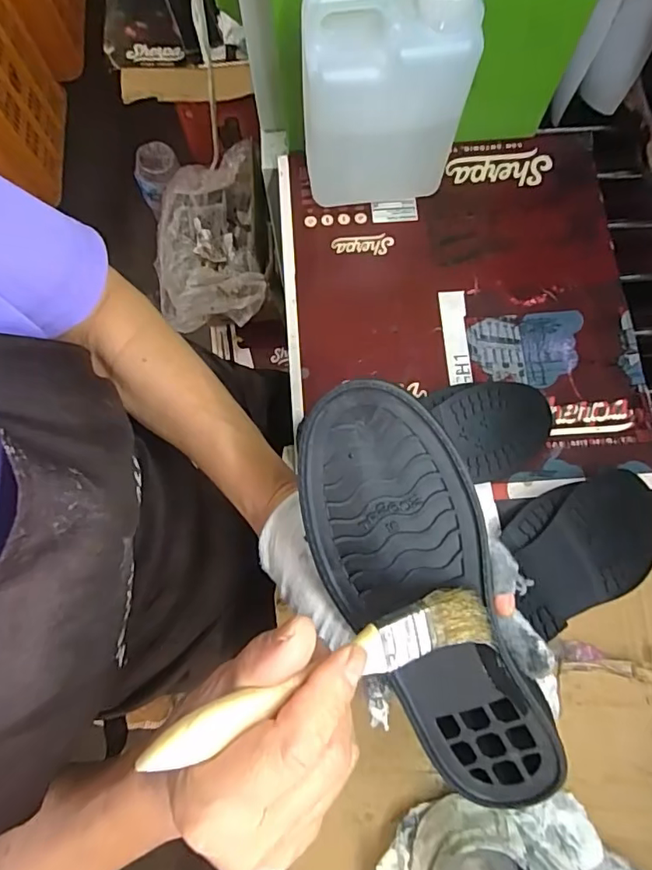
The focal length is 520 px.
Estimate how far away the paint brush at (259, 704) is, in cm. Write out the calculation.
Opposite edges: (139, 756), (487, 611)
Physical size across the line of sight ≈ 14.9 cm
Apparent size = √((487 − 139)² + (756 − 611)²) = 377 px
Depth = focal length × physical size / apparent size = 520 × 14.9 / 377 = 20.6 cm
